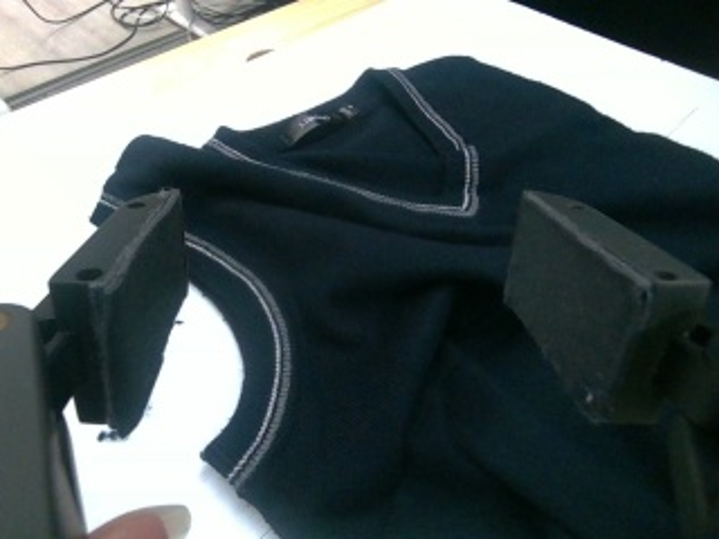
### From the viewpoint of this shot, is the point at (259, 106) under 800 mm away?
Yes

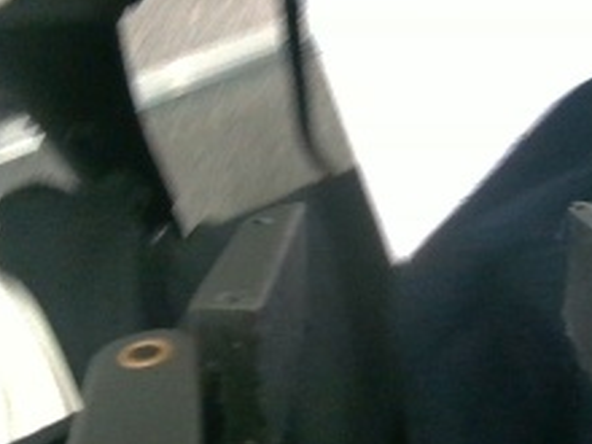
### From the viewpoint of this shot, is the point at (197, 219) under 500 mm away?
No

